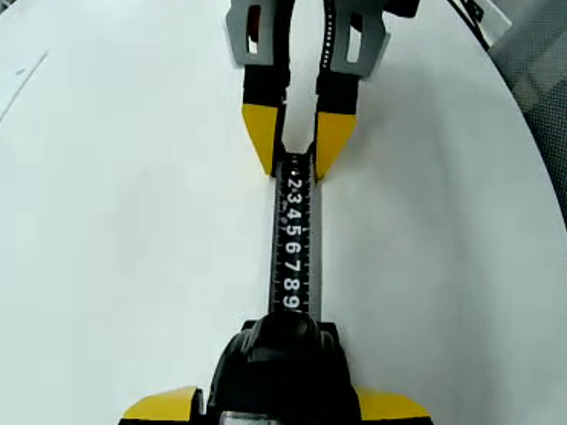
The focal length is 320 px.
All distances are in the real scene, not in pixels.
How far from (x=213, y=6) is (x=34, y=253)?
1.082ft

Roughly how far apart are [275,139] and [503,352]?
7.37 inches

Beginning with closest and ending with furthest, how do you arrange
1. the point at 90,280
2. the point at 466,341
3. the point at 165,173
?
the point at 466,341
the point at 90,280
the point at 165,173

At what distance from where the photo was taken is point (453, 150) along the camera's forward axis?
0.21m

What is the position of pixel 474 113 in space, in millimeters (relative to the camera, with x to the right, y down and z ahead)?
(161, -86, 233)

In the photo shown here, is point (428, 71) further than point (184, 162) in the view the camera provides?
Yes

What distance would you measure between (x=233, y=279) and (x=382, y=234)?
9.0 cm

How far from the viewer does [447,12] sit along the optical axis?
0.33 metres

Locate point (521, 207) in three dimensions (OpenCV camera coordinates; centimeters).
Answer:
(17.3, -0.7, 19.1)

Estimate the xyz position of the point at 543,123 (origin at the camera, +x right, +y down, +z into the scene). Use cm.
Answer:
(25.8, -9.5, 23.9)

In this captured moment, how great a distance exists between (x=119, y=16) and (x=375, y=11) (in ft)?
1.30

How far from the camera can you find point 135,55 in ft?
0.96

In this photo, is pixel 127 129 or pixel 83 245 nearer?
pixel 83 245

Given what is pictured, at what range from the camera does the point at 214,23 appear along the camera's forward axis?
0.31m

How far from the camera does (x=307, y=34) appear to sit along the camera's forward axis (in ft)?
0.95

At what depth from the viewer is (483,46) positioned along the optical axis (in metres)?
0.29

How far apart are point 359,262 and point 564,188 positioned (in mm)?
215

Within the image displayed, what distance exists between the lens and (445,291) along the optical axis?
167mm

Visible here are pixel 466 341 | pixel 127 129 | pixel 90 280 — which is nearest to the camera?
pixel 466 341

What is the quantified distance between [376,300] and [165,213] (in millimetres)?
138

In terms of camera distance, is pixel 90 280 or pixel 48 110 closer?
pixel 90 280

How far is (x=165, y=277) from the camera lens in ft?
0.59

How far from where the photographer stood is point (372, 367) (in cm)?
15.1
